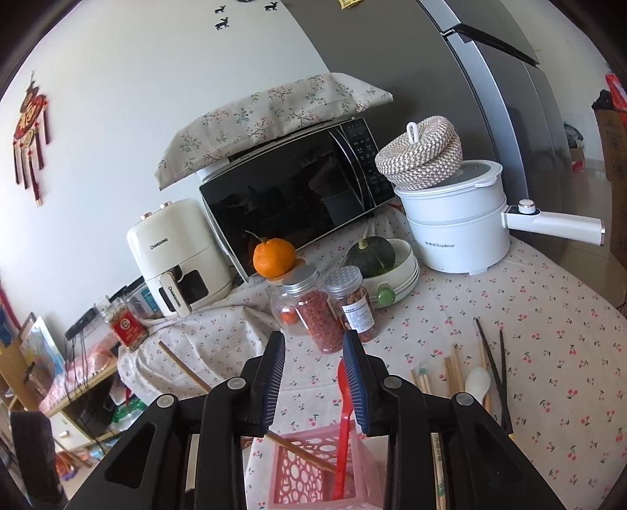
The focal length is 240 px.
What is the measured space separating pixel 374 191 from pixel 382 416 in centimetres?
59.6

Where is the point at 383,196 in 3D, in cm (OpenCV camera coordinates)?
(18.0, -21.0, 59.7)

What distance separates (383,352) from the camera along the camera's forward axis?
35.0cm

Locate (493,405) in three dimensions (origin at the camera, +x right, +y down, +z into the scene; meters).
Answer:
(0.202, 0.146, 0.188)

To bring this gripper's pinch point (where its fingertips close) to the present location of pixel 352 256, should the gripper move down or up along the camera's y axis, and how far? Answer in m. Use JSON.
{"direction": "up", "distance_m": 0.074}

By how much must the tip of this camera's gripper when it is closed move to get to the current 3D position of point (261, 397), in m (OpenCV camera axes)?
(-0.019, 0.004, -0.056)

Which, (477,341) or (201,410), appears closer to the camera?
(201,410)

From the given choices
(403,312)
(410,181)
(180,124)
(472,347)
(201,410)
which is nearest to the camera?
(201,410)

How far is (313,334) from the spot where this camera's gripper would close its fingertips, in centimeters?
26.3

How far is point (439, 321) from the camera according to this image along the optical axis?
0.345 m

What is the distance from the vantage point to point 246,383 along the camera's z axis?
0.256ft

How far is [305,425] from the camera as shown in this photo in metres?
0.286

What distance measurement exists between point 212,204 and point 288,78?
65.4 centimetres

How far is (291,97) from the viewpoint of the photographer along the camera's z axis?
1.441 ft

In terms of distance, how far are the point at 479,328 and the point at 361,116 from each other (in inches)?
31.17

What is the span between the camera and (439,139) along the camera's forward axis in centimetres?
29.4

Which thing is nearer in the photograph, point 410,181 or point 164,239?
point 410,181

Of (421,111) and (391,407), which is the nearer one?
(391,407)

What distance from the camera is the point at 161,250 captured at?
19.86 inches

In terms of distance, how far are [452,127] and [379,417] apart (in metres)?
0.431

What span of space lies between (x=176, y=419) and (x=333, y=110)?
60.6 cm

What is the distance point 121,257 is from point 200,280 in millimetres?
468

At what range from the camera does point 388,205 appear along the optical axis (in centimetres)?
68.5

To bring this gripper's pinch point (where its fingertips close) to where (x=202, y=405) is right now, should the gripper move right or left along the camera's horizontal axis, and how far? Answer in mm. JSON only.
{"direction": "left", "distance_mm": 40}

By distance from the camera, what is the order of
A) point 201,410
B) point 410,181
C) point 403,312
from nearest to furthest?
1. point 201,410
2. point 410,181
3. point 403,312

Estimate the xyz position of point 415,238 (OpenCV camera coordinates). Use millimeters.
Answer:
(203, -76, 456)

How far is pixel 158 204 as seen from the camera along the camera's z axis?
70.7cm
